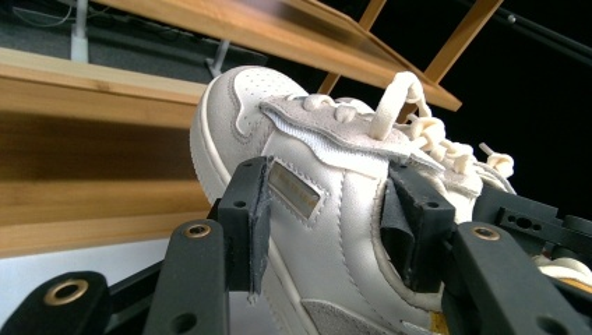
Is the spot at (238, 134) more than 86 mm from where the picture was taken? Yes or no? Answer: yes
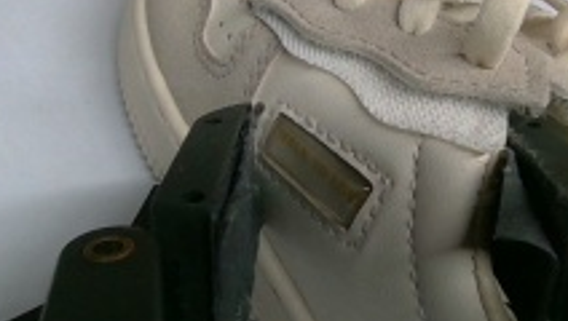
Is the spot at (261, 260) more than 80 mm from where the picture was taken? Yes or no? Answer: yes
